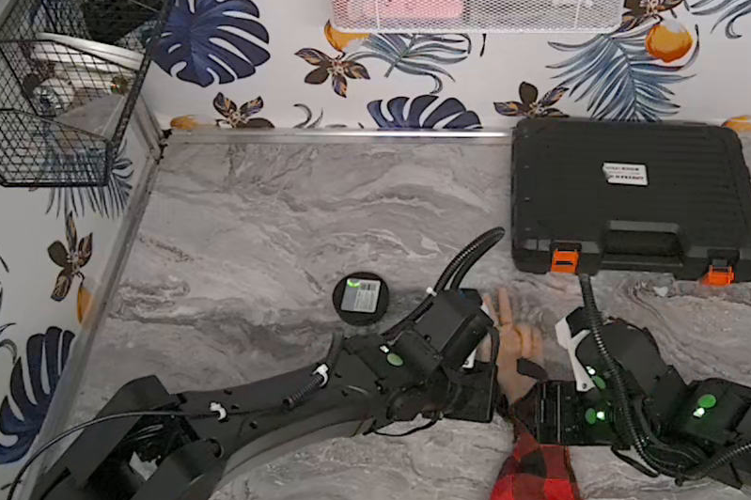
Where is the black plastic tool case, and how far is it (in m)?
(660, 198), 1.065 m
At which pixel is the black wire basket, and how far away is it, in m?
(39, 86), 0.852 m
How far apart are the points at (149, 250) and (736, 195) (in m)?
0.91
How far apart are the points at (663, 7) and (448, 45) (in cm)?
33.8
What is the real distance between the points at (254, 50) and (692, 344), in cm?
81.7
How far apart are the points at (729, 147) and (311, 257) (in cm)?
69.1
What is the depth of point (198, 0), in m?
1.07
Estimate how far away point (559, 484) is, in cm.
82.1
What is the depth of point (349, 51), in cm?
115.3
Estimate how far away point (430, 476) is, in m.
0.87
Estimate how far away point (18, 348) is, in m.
0.90
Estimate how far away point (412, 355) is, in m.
0.68
